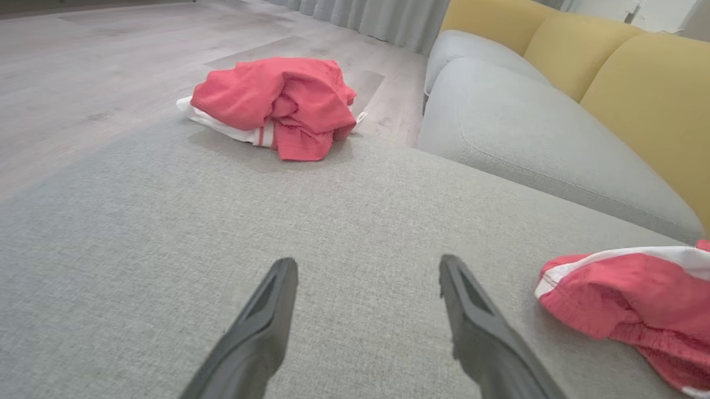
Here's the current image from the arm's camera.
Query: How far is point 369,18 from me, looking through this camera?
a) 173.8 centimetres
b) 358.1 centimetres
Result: b) 358.1 centimetres
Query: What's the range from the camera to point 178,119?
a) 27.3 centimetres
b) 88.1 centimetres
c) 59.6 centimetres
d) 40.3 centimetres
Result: d) 40.3 centimetres
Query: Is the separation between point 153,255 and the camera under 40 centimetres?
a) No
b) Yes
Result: b) Yes
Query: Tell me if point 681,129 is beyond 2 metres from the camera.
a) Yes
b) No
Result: b) No
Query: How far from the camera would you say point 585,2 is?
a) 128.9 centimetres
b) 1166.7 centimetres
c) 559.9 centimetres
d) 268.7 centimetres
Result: d) 268.7 centimetres
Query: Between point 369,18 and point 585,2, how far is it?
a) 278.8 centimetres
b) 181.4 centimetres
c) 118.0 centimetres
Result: b) 181.4 centimetres
